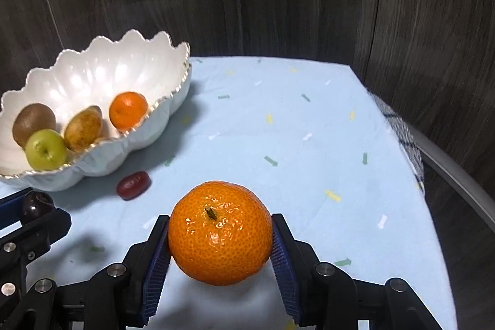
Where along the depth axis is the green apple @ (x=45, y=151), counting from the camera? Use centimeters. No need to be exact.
It's 22 centimeters away.
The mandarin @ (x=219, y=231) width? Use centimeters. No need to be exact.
4 centimeters wide.
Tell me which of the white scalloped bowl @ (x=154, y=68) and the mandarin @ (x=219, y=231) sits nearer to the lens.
The mandarin is in front.
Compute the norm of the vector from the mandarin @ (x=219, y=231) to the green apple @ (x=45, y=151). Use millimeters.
~218 millimeters
